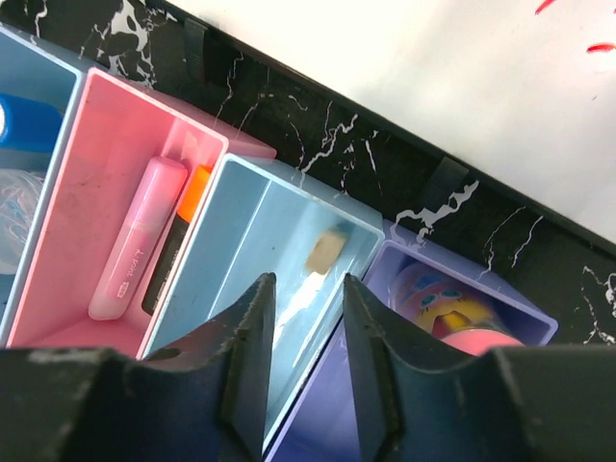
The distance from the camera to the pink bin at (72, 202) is 0.192 m.
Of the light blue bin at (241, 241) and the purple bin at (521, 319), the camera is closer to the purple bin.
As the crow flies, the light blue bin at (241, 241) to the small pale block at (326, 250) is 0.082 m.
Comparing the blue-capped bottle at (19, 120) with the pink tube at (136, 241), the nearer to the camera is the blue-capped bottle.
